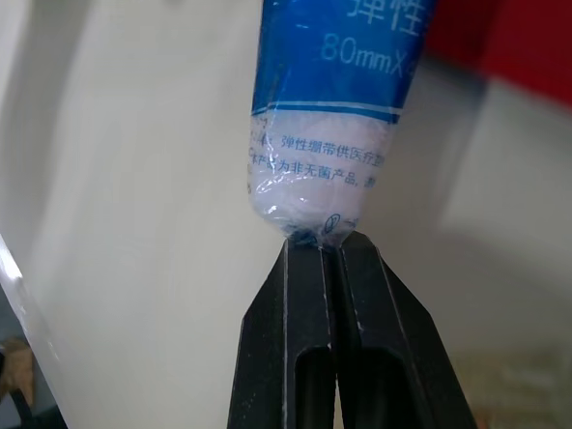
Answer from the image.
How far back from the lens is the spot at pixel (281, 92)? -> 7.5 centimeters
How far back from the lens is the spot at pixel (74, 96)? -> 19.9 centimeters
How far back from the lens is the spot at pixel (44, 207)? -> 22.4 centimeters
How far back from the lens is the spot at pixel (232, 426)? -> 5.3 centimeters
How far back from the lens is the spot at pixel (97, 195)? -> 18.8 centimeters
How far back from the lens is the spot at pixel (66, 128)? -> 20.5 centimeters
